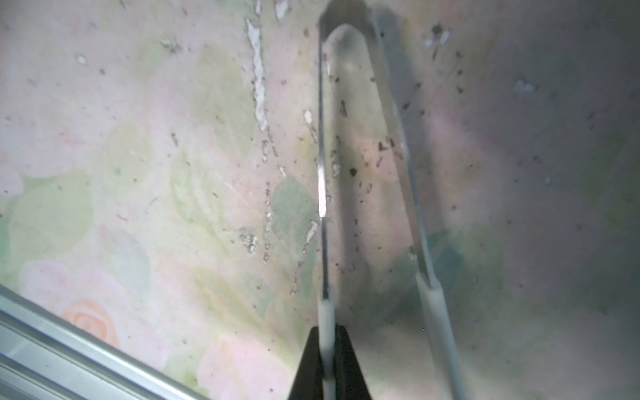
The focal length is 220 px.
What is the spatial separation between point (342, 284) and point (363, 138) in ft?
0.184

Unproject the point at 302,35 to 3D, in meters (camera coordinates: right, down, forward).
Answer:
(-0.007, -0.053, 0.075)

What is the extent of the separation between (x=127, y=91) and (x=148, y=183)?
0.033 metres

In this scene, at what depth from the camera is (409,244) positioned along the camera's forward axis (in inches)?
3.50

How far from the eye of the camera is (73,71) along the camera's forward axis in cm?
8.5

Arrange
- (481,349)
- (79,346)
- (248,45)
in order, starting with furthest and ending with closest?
(79,346) > (481,349) > (248,45)

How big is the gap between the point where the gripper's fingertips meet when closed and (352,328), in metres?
0.014

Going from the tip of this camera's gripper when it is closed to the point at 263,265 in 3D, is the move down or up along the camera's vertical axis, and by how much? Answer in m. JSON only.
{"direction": "up", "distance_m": 0.027}

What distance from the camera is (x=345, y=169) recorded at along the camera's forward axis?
3.31 inches

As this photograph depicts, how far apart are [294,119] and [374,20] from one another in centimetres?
3.9

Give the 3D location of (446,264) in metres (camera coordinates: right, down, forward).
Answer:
(0.049, 0.021, 0.090)

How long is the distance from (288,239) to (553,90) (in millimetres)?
103

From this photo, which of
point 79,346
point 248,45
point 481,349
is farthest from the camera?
point 79,346

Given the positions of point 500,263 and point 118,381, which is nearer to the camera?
point 500,263

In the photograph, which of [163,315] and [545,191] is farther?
[163,315]

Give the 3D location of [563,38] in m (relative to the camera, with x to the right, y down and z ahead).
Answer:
(0.074, -0.048, 0.069)

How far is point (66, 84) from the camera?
3.39 inches

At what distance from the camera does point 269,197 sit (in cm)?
8.9

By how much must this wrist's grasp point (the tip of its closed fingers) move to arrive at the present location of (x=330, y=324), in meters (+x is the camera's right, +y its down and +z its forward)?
(0.002, -0.011, -0.013)

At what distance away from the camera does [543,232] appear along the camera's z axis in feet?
0.274

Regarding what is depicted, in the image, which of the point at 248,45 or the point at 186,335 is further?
the point at 186,335

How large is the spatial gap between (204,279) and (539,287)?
0.459ft

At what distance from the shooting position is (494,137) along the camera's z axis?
7.7 cm

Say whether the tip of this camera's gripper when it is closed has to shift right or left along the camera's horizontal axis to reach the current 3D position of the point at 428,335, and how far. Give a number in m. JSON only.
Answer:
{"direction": "right", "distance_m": 0.045}

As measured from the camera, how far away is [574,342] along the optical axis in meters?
0.093

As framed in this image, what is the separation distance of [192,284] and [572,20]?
0.164 meters

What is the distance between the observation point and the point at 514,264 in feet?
0.286
